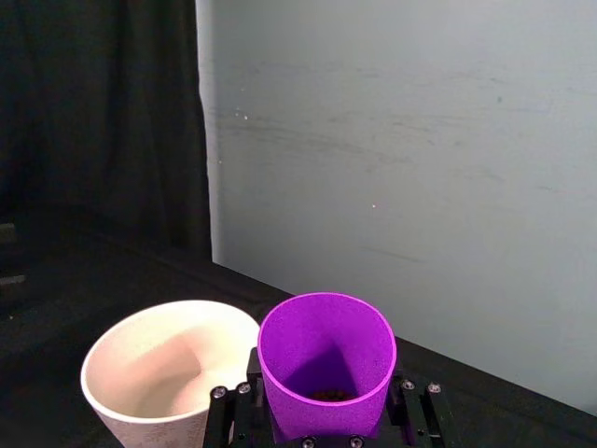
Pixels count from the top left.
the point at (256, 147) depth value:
33 in
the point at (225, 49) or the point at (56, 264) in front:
the point at (56, 264)
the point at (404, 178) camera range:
26 in
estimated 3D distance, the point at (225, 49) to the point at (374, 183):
18 in
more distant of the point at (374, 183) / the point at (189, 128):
the point at (189, 128)
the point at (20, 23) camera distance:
27 in
